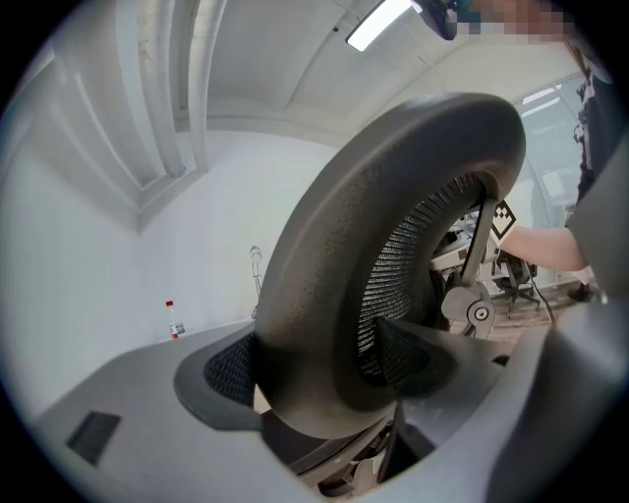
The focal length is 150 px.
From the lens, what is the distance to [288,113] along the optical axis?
1674 mm

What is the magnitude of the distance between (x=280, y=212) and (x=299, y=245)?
1.191 m

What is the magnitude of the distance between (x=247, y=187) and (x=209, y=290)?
82.9 centimetres

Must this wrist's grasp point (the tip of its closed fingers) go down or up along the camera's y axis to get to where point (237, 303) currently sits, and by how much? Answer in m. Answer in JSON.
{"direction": "down", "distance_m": 0.307}

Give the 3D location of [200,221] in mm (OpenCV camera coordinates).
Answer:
(-825, -196, 875)

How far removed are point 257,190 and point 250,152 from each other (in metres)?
0.428

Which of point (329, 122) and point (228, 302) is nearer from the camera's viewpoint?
point (228, 302)

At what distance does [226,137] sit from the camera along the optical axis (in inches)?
42.34

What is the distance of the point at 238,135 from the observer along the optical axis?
113.7 cm

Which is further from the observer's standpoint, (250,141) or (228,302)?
(250,141)

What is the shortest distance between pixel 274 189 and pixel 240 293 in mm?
883

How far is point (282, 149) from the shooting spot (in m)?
1.343

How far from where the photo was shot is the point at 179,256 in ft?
2.515

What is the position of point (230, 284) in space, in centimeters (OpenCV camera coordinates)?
(-58.3, 23.6, 89.7)

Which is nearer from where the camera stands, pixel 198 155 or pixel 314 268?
pixel 314 268

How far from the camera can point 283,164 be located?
1306mm

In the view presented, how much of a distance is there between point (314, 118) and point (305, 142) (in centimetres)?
92.4

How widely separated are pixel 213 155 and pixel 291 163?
2.381ft

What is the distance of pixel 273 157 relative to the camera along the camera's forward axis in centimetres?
127.0

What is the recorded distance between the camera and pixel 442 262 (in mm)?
204

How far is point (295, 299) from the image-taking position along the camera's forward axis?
7.5cm

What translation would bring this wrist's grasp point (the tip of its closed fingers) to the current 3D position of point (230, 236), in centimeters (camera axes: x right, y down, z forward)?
(-62.5, -14.6, 85.2)

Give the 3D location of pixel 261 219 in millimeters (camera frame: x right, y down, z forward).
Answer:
(-430, -231, 1097)

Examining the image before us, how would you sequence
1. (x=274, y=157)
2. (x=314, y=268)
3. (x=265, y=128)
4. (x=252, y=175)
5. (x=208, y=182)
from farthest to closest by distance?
(x=265, y=128) → (x=274, y=157) → (x=252, y=175) → (x=208, y=182) → (x=314, y=268)

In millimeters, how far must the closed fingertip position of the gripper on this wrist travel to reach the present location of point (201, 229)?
1129

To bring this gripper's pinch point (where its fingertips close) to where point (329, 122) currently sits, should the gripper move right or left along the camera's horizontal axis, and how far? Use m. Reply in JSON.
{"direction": "right", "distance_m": 0.199}

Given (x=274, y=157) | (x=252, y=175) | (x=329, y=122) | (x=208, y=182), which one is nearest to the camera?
(x=208, y=182)
